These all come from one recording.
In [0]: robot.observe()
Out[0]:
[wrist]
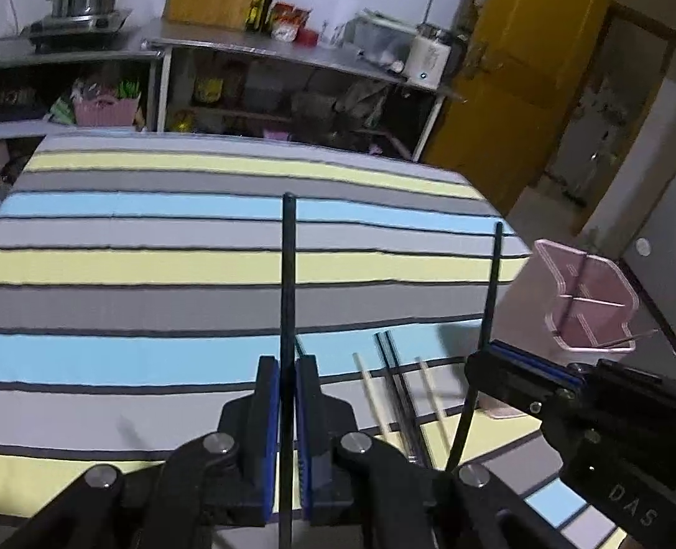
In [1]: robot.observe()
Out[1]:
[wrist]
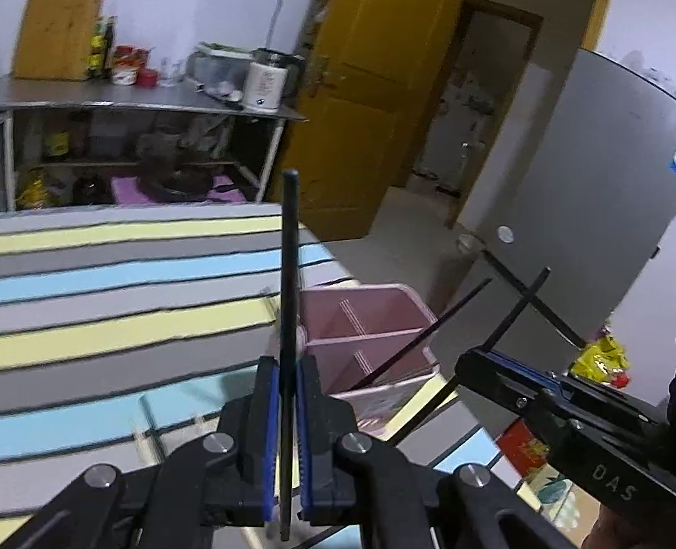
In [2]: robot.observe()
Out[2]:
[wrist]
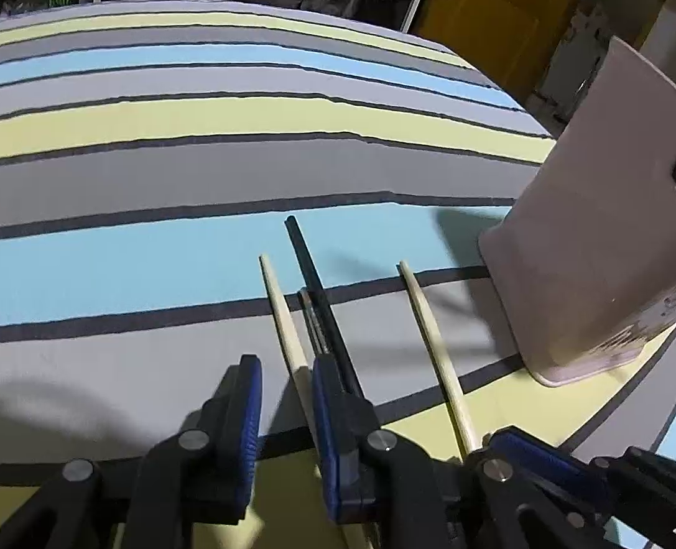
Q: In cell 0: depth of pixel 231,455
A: 73mm
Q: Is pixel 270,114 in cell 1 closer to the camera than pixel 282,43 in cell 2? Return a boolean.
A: false
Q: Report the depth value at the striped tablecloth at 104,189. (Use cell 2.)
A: 145mm
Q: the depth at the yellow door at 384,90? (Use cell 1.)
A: 1697mm
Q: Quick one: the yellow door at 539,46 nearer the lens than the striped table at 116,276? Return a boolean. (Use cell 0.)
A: false
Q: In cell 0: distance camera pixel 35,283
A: 260mm
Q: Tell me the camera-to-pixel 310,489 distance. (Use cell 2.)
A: 107mm
